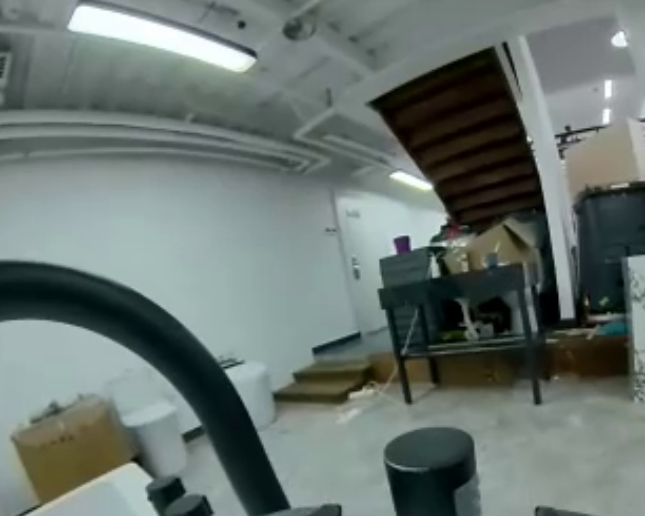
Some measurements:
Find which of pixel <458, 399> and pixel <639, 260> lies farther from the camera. Pixel <458, 399> is the more distant one.
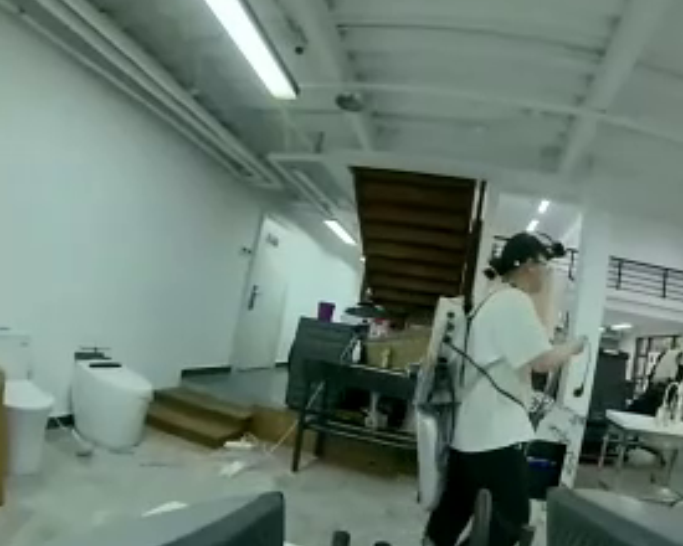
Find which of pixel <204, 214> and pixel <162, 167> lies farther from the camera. Pixel <204, 214> is the more distant one.
